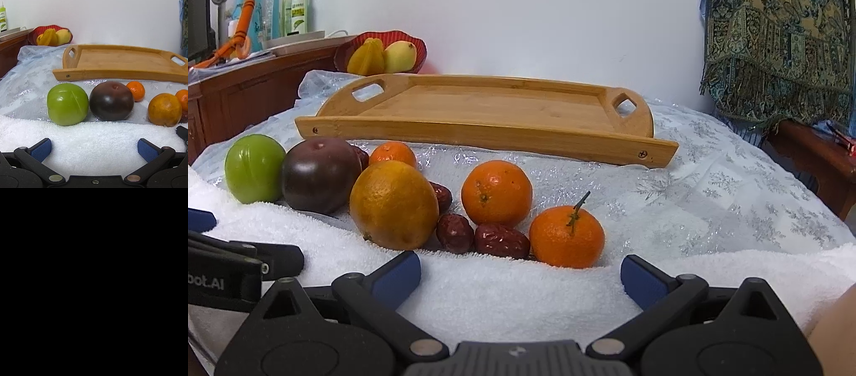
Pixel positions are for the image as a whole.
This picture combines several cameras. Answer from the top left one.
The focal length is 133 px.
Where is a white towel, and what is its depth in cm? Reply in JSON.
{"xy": [92, 137], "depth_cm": 14.9}
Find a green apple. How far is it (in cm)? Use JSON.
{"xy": [67, 104], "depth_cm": 15.5}
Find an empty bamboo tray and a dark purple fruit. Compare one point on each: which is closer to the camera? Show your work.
Empty bamboo tray: pixel (124, 59), depth ~ 36.3 cm
Dark purple fruit: pixel (111, 101), depth ~ 17.4 cm
Compare the depths: 17.4 < 36.3
Closer: dark purple fruit
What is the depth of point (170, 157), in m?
0.078
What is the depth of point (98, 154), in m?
0.136
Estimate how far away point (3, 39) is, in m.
0.383
